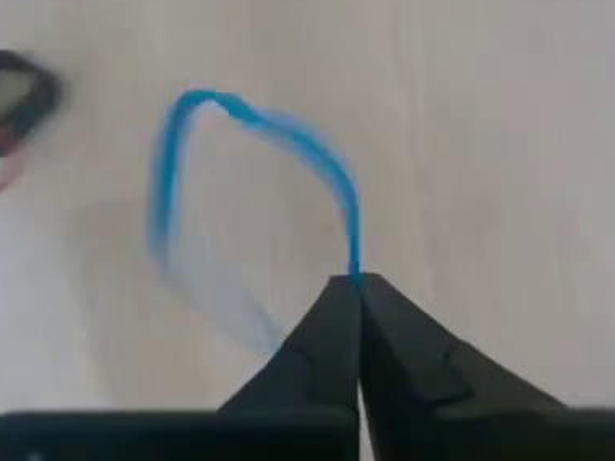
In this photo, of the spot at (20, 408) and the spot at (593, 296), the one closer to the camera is the spot at (593, 296).
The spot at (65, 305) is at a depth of 21.6 cm.
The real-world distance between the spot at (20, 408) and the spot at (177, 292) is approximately 9.3 cm.
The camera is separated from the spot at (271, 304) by 20.6 cm.
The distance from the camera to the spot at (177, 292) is 20.9 cm.
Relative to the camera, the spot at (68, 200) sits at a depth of 20.7 cm.
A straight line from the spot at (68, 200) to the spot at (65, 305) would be 4.4 cm long.
